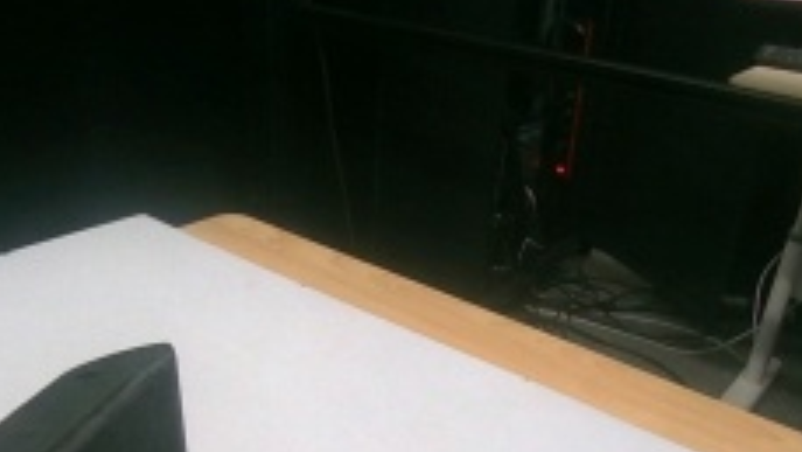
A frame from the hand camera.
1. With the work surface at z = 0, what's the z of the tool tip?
20.2 centimetres
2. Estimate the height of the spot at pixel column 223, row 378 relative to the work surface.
0.0 centimetres
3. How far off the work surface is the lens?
25.9 centimetres
